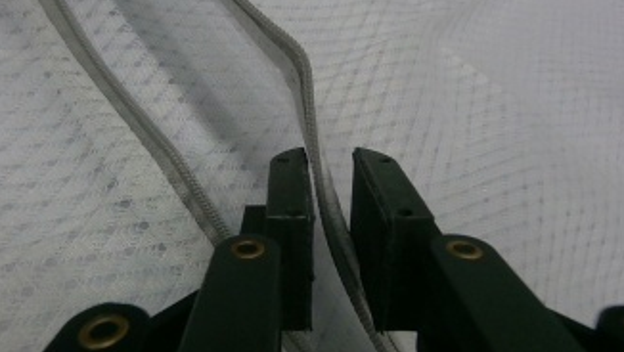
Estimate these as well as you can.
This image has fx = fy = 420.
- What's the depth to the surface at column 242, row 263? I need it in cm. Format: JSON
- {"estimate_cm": 6.3}
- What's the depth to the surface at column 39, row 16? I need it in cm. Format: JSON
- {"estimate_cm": 11.6}
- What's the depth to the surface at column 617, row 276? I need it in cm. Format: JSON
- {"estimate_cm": 15.5}
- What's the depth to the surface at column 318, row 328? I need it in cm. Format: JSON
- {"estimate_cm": 9.3}
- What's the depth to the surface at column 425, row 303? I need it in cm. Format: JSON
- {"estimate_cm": 7.2}
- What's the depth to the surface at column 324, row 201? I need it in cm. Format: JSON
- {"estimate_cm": 9.7}
